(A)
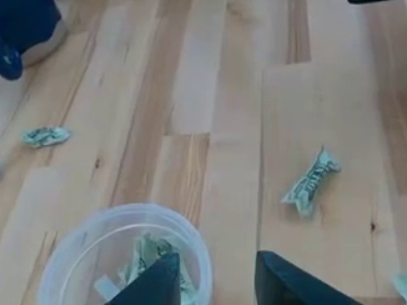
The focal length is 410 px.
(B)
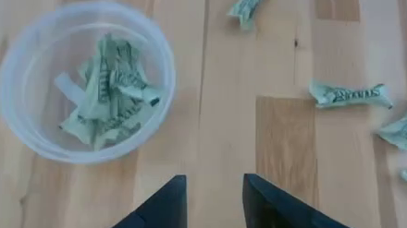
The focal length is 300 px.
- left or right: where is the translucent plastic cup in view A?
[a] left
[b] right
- a
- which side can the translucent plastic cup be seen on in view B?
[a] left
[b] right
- a
